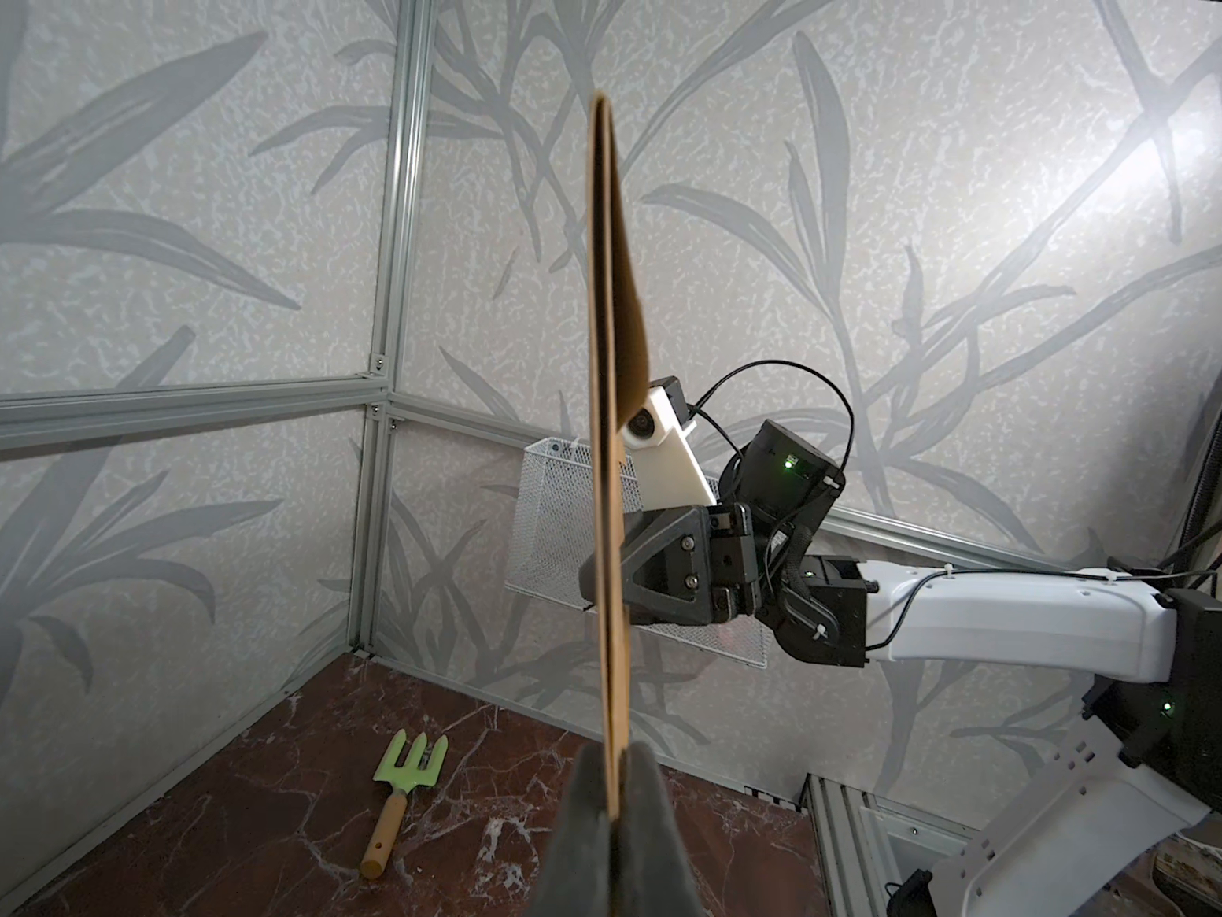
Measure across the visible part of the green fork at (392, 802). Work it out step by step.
Actual span: about 17.0 cm
Opposite edges: (360, 872), (425, 735)
Span in the image = sqrt((425 - 360)^2 + (872 - 735)^2) = 152 px
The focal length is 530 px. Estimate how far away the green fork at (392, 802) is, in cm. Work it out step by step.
Distance = focal length * actual span / span in the image = 530 * 17.0 / 152 = 59.3 cm
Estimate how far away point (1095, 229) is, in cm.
58.9
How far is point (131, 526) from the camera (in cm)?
50.3
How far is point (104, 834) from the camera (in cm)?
50.2
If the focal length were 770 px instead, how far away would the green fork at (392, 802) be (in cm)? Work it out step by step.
Distance = focal length * actual span / span in the image = 770 * 17.0 / 152 = 86.1 cm
